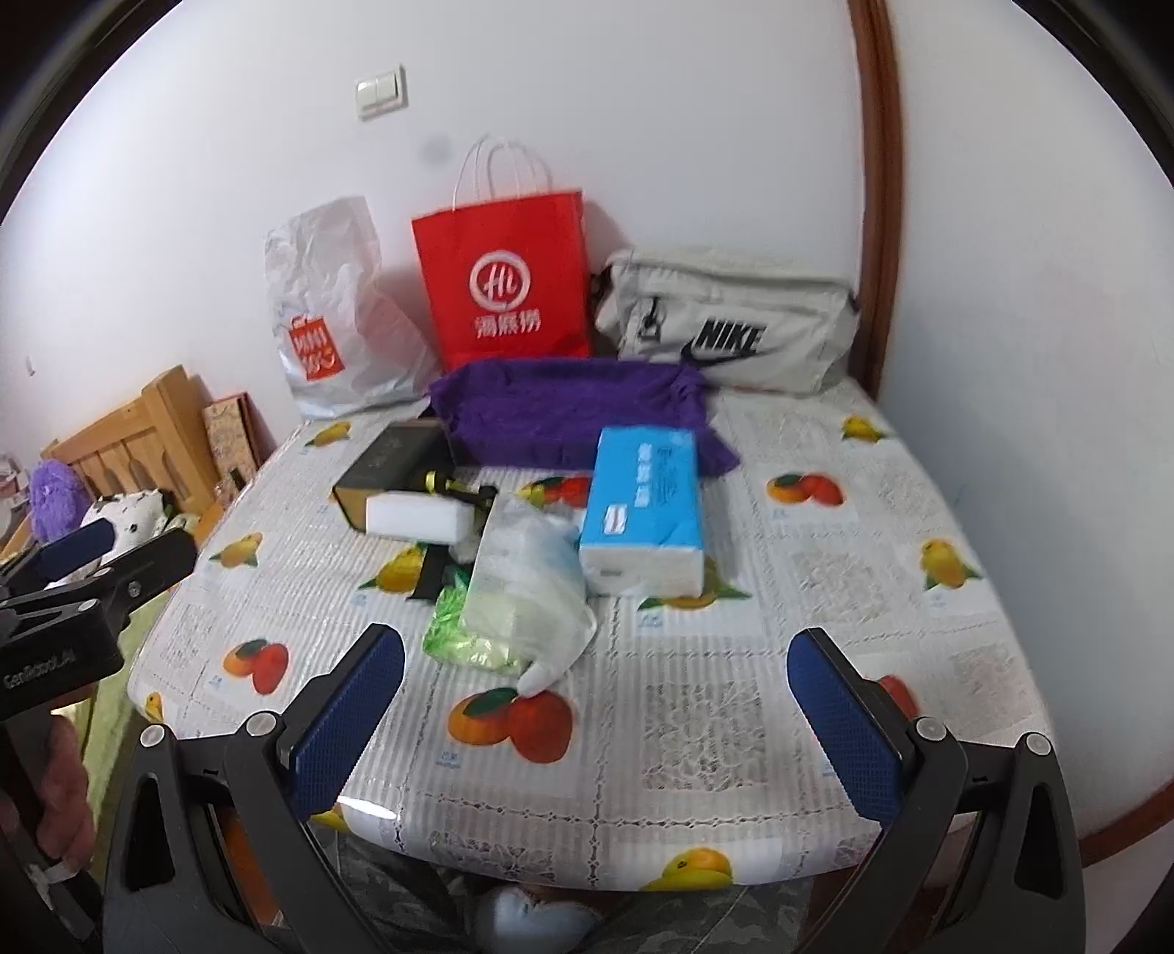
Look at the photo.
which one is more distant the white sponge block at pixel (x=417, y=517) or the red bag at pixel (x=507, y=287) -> the red bag
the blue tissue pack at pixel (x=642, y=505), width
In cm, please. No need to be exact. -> 9 cm
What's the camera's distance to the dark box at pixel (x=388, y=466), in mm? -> 400 mm
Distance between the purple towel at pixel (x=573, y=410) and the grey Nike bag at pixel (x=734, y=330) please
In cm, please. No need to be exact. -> 24 cm
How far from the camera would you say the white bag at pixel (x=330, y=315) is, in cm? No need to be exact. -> 50 cm
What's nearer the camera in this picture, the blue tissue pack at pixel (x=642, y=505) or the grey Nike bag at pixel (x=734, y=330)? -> the blue tissue pack
